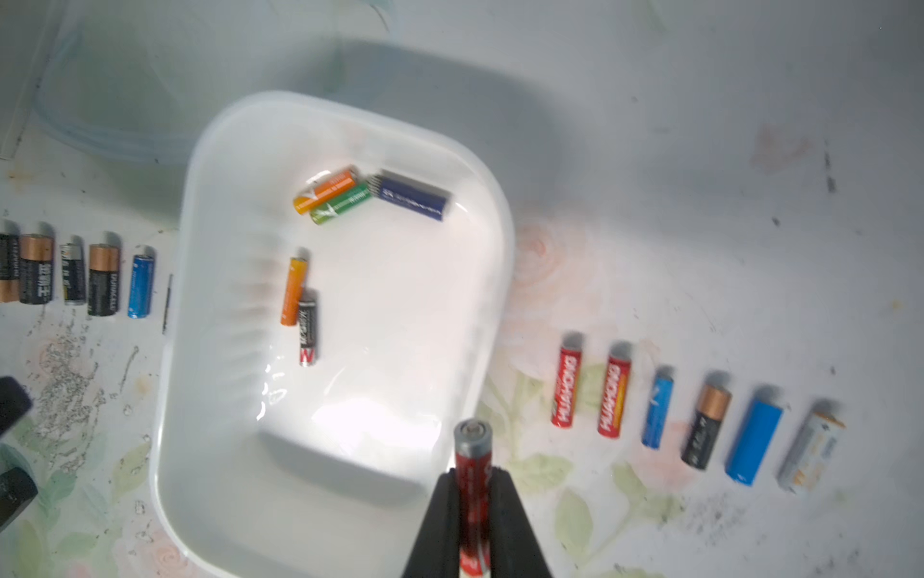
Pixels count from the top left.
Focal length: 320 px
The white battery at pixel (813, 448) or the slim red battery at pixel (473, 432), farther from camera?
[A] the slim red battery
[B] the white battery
[B] the white battery
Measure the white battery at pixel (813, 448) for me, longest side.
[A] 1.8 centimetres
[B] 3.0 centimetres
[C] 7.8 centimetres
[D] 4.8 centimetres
[D] 4.8 centimetres
